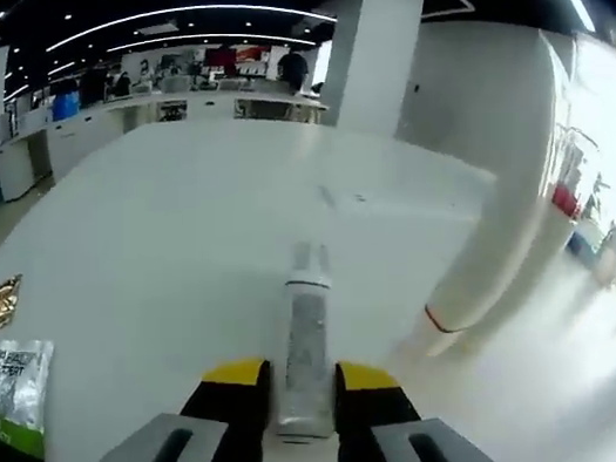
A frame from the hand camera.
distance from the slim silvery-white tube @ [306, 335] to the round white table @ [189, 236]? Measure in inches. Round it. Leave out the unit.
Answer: 6
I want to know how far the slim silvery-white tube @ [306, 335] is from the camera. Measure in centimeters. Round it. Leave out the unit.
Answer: 10
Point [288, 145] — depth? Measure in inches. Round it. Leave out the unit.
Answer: 20
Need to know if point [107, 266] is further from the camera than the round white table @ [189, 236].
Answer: No.
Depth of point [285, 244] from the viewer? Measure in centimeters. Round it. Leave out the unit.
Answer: 22
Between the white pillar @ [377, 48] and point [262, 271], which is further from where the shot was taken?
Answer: white pillar @ [377, 48]
